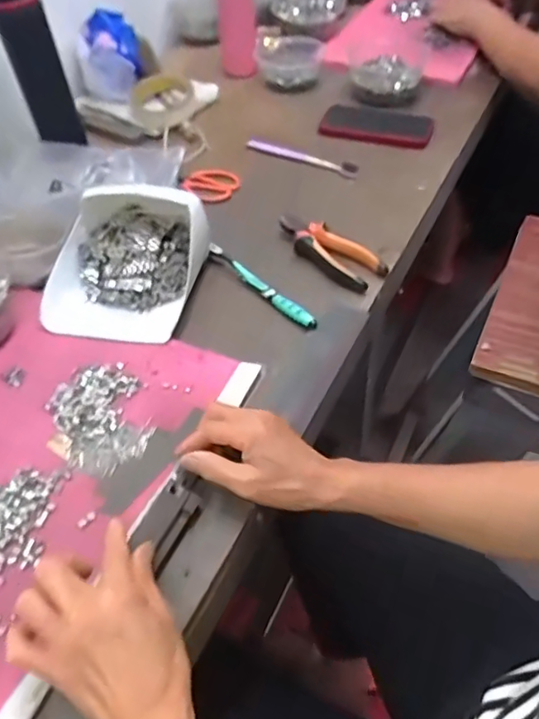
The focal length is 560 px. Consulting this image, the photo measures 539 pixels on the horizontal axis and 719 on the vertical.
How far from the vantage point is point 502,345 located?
611 mm

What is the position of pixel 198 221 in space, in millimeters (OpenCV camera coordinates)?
(-78, -154, 641)

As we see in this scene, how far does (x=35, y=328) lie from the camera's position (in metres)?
0.61

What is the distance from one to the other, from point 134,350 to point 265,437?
21.4 centimetres

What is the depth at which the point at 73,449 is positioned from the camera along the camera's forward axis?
505mm

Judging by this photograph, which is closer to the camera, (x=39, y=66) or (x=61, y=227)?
(x=61, y=227)

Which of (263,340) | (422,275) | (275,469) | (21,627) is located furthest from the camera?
(422,275)

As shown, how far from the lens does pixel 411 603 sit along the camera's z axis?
0.56 m

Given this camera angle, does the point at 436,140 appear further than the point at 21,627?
Yes

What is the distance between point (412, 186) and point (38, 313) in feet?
1.73

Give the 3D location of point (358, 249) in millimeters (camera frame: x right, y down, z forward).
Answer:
(105, -128, 658)

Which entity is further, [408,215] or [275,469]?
[408,215]

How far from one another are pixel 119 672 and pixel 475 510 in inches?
10.75

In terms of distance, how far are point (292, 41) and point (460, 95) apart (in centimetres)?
32.2

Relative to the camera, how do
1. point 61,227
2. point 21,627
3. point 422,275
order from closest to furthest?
point 21,627 → point 61,227 → point 422,275

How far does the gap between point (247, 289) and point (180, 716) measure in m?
0.43

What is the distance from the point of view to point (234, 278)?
2.162ft

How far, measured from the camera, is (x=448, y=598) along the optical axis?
0.55m

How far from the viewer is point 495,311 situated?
2.087 feet

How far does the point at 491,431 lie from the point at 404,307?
0.84 m

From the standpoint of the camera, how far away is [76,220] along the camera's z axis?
0.67m

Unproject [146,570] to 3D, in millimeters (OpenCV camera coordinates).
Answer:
(-87, 150, 398)

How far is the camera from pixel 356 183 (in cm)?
81.4
